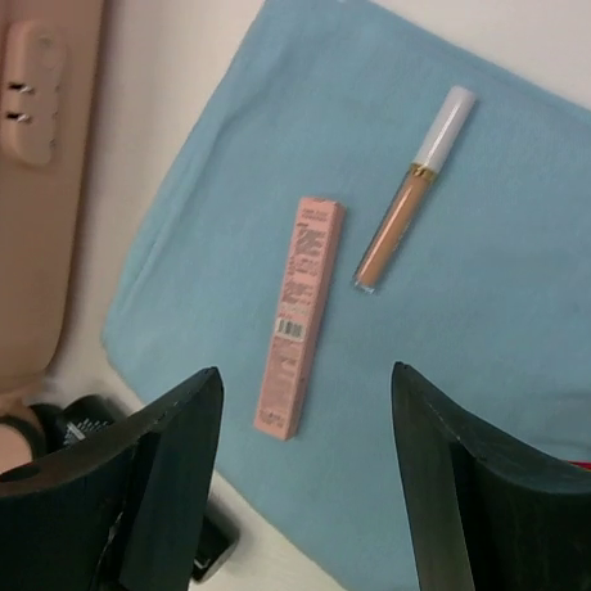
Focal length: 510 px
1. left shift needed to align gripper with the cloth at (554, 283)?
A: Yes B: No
B
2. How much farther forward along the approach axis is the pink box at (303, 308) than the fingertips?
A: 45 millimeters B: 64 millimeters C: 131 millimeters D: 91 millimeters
D
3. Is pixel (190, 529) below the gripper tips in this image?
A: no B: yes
B
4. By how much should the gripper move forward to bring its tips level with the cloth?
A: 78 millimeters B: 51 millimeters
A
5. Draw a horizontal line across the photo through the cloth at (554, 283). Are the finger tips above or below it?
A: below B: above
A
